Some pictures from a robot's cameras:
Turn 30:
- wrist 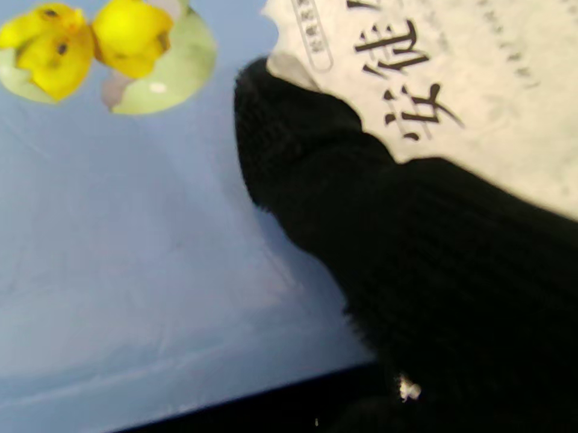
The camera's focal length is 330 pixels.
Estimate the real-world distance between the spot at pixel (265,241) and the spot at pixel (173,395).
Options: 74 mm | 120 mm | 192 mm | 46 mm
46 mm

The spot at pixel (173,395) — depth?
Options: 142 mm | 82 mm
82 mm

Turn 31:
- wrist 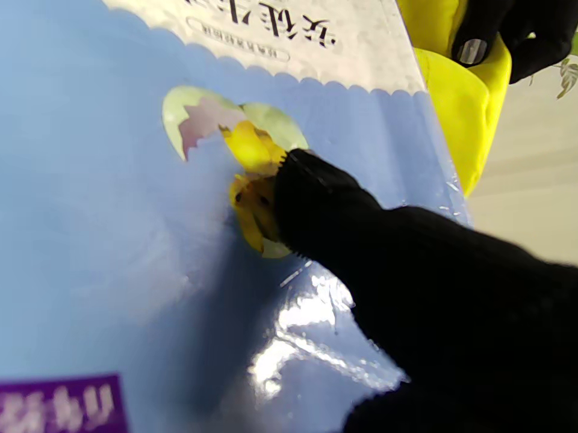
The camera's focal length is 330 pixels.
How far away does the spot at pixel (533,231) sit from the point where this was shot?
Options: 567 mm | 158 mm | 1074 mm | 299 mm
567 mm

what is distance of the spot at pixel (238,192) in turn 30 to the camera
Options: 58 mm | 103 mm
103 mm

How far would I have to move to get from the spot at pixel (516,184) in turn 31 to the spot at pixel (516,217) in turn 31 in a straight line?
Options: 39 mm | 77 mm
77 mm

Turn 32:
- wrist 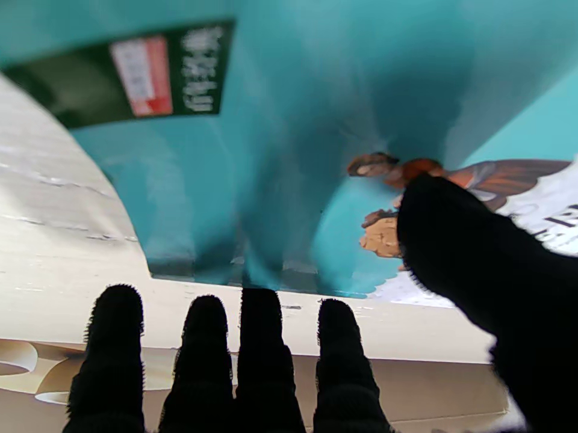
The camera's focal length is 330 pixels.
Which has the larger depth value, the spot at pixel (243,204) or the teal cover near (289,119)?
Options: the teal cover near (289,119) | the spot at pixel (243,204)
the spot at pixel (243,204)

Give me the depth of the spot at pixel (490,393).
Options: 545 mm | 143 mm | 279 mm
545 mm

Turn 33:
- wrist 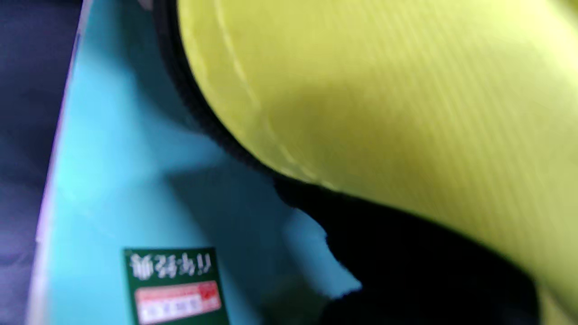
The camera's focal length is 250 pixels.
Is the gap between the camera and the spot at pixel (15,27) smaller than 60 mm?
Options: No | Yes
No

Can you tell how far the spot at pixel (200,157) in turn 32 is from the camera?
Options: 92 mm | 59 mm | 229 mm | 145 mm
92 mm

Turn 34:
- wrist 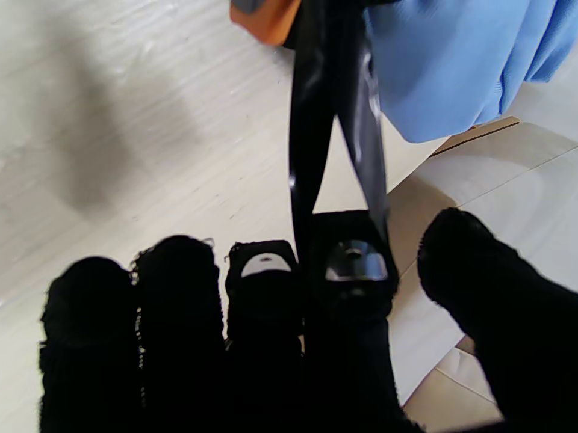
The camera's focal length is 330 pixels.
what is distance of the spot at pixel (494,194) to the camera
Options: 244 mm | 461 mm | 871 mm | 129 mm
461 mm

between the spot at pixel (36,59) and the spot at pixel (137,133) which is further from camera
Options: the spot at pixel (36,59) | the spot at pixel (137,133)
the spot at pixel (137,133)

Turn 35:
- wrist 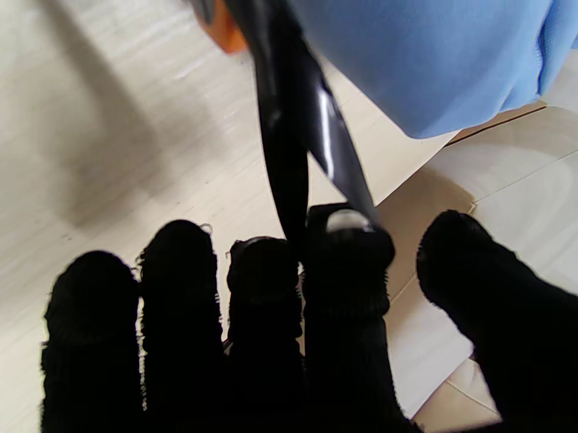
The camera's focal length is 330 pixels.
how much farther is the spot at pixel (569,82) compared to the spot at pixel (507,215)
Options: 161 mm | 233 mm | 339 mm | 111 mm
111 mm

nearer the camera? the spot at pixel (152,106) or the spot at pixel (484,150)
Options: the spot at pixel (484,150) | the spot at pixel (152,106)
the spot at pixel (152,106)

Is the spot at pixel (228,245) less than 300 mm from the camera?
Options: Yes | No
Yes

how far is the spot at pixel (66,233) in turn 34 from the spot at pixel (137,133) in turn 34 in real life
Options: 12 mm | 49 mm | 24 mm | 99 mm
49 mm

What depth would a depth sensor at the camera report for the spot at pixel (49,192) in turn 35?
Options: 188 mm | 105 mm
105 mm

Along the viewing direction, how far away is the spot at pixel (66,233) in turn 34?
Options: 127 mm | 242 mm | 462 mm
127 mm

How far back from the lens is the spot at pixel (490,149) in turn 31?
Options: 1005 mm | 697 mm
697 mm

